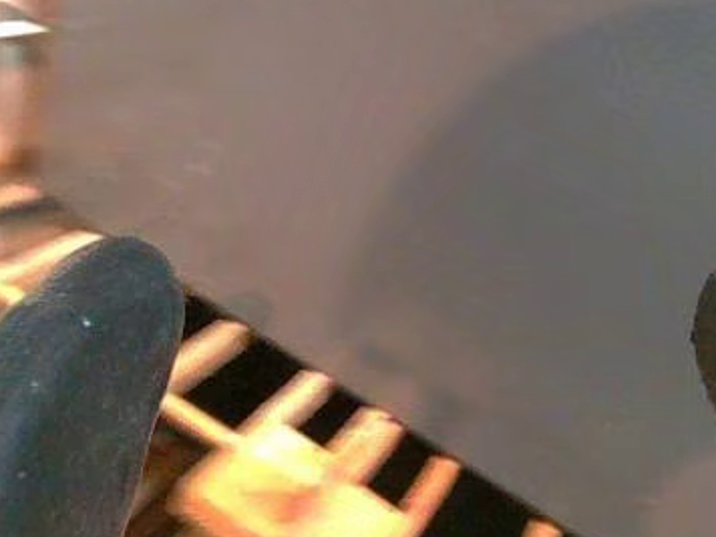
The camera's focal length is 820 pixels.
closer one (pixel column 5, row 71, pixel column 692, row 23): pixel column 692, row 23
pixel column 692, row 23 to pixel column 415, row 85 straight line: 3.6 inches
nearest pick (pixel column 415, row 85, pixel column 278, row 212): pixel column 415, row 85
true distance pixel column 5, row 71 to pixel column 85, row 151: 2.1 inches
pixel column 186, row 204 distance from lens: 13.9 inches
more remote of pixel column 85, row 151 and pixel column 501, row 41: pixel column 85, row 151
